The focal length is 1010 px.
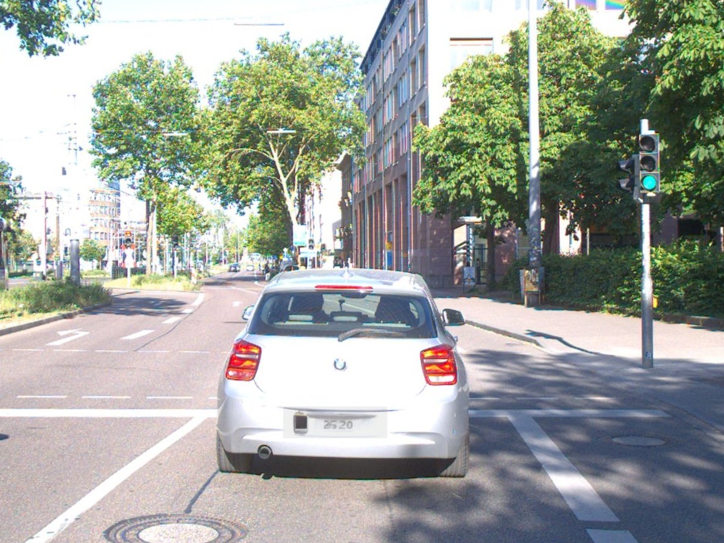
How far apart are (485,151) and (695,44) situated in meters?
16.1

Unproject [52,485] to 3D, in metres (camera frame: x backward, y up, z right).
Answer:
(-6.73, -1.36, -2.06)

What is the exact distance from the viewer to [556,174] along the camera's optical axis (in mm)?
36085

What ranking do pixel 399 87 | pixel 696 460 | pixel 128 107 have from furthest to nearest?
pixel 399 87
pixel 128 107
pixel 696 460

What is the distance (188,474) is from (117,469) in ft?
1.89

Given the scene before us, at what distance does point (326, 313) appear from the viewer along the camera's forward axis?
8831mm

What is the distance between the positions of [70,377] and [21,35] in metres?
8.20

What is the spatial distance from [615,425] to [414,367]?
3971mm

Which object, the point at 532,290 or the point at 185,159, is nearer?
the point at 532,290

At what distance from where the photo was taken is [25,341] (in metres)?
18.6

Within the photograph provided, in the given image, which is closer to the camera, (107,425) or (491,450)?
(491,450)

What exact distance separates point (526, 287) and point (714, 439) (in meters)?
25.0

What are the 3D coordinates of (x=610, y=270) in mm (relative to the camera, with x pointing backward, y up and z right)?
(-28618, 24, 7049)

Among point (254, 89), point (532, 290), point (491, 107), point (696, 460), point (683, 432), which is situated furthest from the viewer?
point (254, 89)

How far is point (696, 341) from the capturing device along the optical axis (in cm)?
1839

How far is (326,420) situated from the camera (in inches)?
250

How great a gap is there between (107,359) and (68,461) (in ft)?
27.3

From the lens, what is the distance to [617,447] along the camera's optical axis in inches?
331

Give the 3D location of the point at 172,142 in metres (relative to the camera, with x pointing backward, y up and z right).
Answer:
(-60.58, 7.42, -11.42)

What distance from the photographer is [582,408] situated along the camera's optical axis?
10.8 metres

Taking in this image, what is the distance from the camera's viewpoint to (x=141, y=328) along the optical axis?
23.1 meters

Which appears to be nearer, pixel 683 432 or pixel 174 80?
pixel 683 432

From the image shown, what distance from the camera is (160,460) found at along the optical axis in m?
7.50
